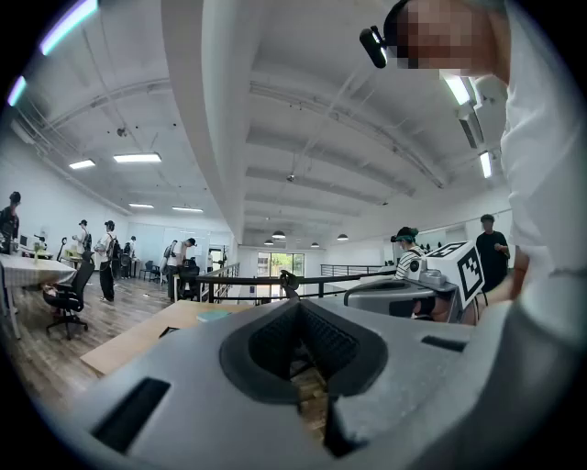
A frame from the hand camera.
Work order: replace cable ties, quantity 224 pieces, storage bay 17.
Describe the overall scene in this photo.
A fisheye view shows a large, bright indoor workspace with white walls and several people standing around, some of them wearing headgear. A grey gripper device with dark jaws fills the foreground. Tables, an office chair and a dark railing are visible behind it.

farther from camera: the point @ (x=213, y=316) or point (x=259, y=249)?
Point (x=259, y=249).

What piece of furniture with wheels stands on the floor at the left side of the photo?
A black office chair

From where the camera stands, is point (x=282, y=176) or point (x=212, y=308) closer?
Point (x=212, y=308).

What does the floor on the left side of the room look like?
It has a brownish-grey, wood-look plank surface.

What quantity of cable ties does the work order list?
The work order lists 224 pieces.

